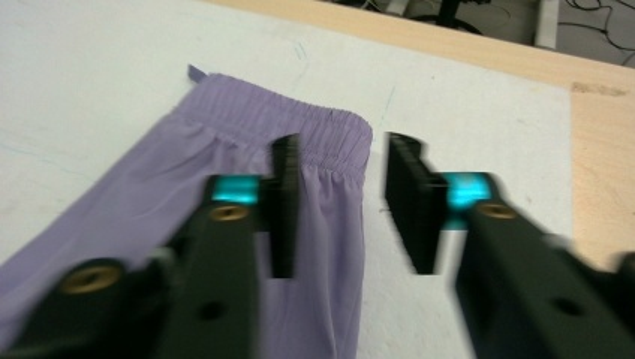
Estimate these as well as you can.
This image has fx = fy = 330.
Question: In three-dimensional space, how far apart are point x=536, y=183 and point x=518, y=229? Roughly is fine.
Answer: Approximately 6 inches.

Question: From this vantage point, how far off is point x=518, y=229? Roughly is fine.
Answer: Approximately 3 inches.

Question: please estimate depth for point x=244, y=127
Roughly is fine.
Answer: Approximately 7 inches.

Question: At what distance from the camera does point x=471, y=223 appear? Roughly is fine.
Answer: Approximately 3 inches.

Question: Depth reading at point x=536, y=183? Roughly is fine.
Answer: Approximately 8 inches.

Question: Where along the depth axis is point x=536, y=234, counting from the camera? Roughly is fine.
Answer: Approximately 3 inches.

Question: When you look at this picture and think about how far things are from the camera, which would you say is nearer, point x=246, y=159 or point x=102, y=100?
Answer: Point x=246, y=159.

